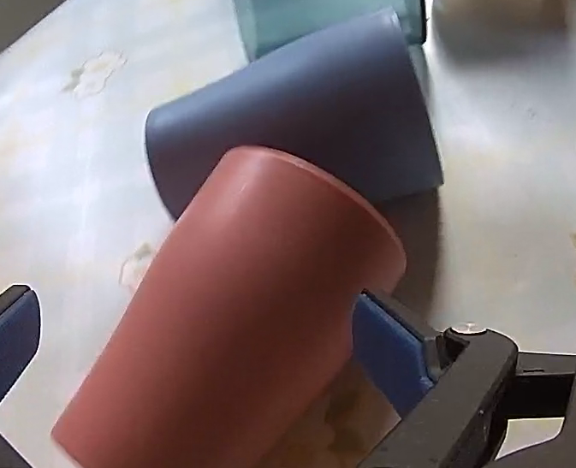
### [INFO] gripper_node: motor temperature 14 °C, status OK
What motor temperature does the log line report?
14 °C

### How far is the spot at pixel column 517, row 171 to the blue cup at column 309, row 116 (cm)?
about 9.4 cm

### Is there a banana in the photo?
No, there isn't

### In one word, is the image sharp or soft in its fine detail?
Soft

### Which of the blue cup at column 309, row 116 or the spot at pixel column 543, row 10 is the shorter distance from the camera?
the blue cup at column 309, row 116

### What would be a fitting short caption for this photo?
Cups lying on a table near a gripper

